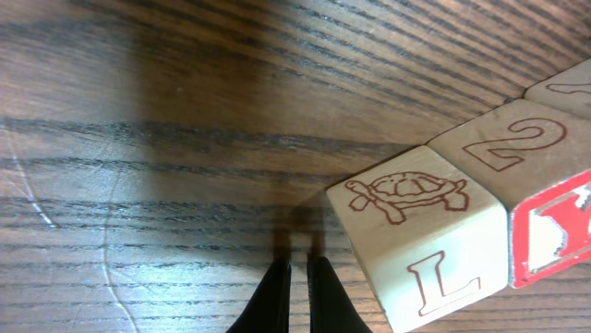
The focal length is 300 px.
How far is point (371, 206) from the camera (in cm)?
7.9
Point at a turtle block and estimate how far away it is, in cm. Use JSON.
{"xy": [423, 220], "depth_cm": 7.1}
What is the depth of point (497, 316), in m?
0.14
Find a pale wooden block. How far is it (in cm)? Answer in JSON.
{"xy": [563, 92], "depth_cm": 7.8}
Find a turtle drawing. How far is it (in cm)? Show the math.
Pixel: (401, 191)
Edge pixels: (350, 206), (464, 187)
Size in pixels = sqrt((464 - 350)^2 + (206 - 187)^2) = 116 px
Real size: about 2.8 cm
Depth = focal length * real size / size in pixels = 300 * 2.8 / 116 = 7.2 cm
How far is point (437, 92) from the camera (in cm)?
7.7
